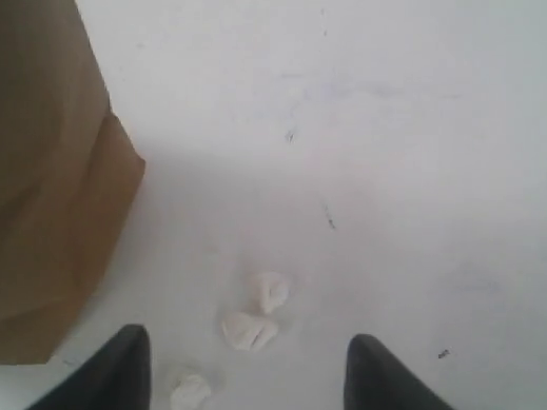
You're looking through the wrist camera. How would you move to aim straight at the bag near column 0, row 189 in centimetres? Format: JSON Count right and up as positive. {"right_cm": -9.1, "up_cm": 1.9}
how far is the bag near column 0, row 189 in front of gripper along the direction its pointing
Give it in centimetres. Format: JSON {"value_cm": 8.5}
